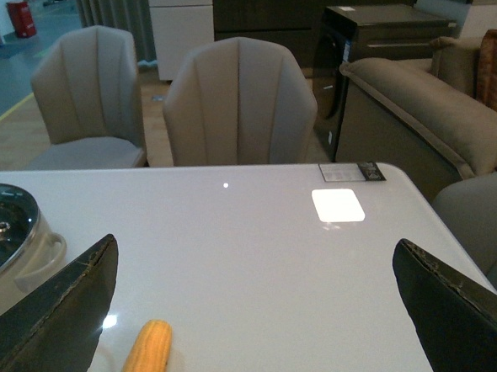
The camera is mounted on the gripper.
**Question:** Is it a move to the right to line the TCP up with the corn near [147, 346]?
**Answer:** nope

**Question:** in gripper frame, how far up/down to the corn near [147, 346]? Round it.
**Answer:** 29 cm down

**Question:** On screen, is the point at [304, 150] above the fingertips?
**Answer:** yep

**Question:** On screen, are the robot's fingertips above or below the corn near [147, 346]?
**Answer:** above

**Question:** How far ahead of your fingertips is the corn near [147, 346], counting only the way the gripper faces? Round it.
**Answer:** roughly 16 cm

